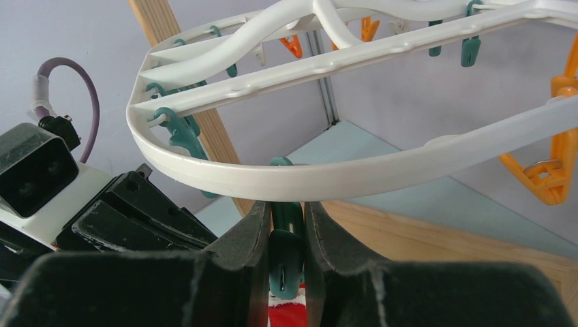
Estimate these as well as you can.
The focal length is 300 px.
> How far is the teal clip at pixel column 287, row 234 from the end of the gripper fingers? [cm]
3.7 cm
